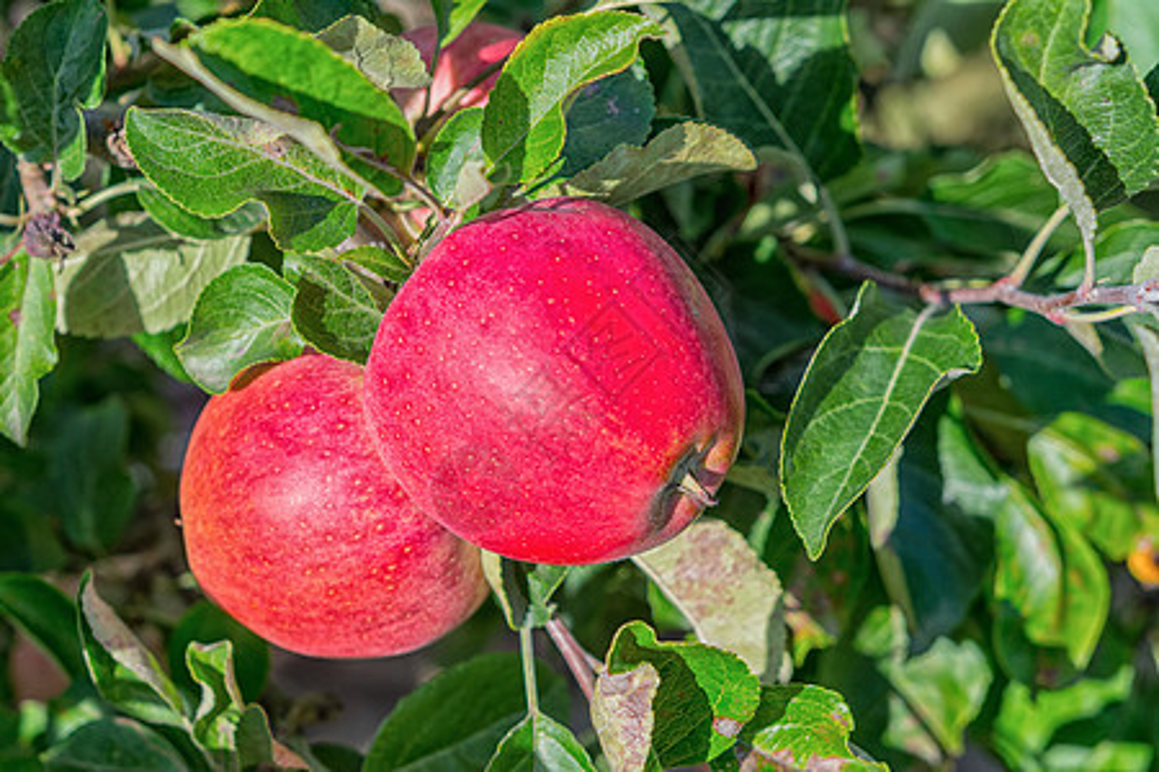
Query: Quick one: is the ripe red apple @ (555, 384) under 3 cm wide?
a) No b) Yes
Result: a
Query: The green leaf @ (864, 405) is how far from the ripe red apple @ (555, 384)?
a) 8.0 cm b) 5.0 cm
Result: a
